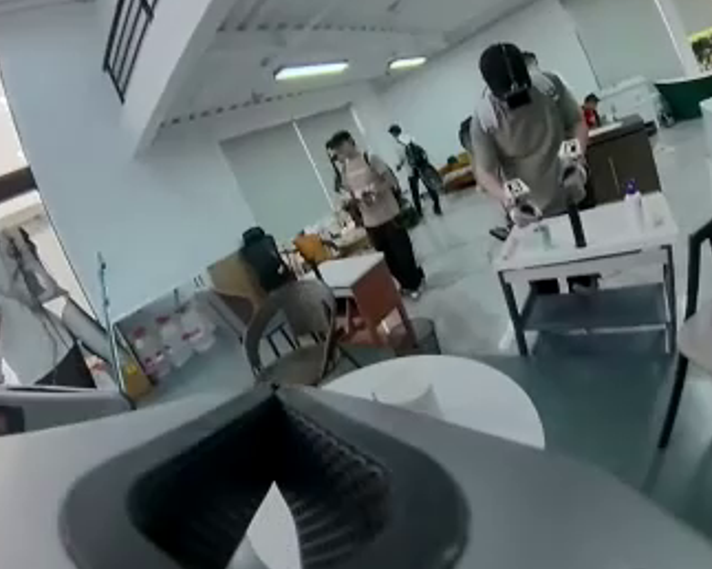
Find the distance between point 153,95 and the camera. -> 2310 millimeters
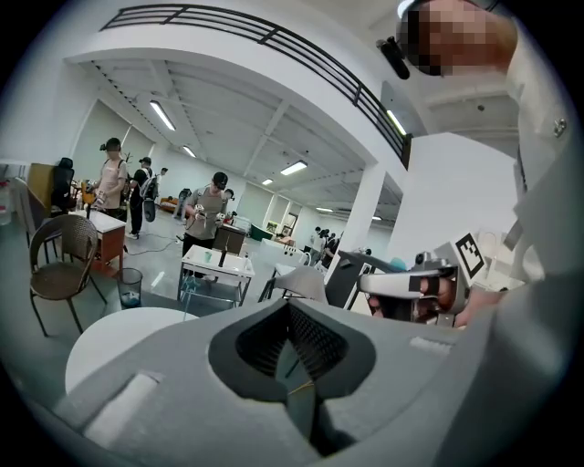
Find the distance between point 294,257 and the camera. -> 4475 millimeters
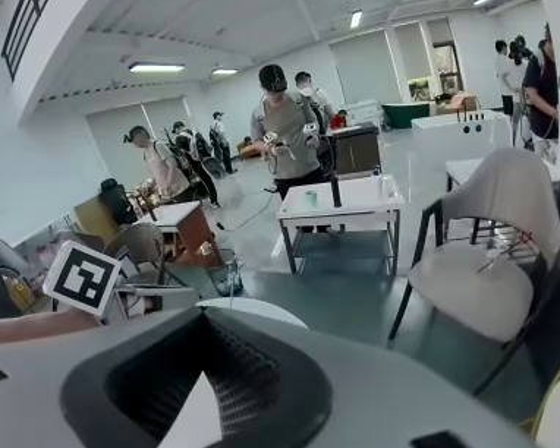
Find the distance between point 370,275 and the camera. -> 1467 millimeters
